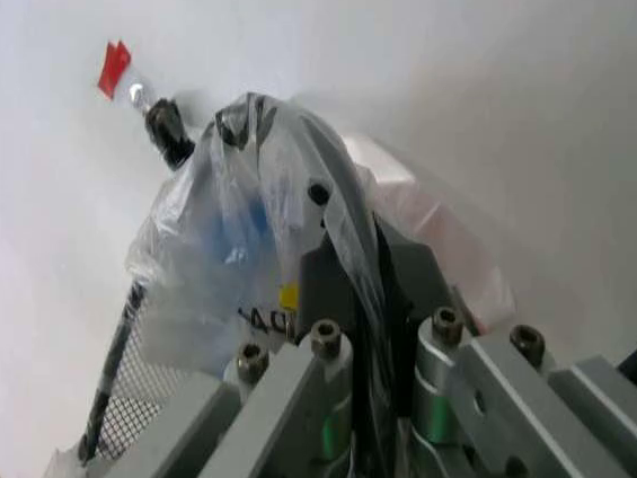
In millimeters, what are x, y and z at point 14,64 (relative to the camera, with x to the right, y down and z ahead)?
(-418, -179, 497)

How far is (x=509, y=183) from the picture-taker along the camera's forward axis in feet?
1.22

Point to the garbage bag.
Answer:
(298, 223)

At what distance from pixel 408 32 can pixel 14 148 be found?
568mm

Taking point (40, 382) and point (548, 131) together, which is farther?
point (40, 382)

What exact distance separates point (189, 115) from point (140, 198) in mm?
124

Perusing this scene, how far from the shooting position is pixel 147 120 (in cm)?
44.8

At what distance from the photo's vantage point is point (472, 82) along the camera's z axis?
35.9cm

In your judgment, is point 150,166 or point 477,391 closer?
point 477,391

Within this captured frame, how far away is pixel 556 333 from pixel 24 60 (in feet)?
2.33

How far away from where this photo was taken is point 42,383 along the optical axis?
0.66m

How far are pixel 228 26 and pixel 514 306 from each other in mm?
367

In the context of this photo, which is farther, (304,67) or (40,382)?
(40,382)

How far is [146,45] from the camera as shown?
0.44 meters

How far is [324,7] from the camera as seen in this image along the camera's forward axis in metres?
0.38

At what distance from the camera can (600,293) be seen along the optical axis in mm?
375

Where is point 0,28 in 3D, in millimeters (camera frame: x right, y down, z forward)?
(-429, -213, 490)

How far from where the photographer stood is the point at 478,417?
0.264 ft
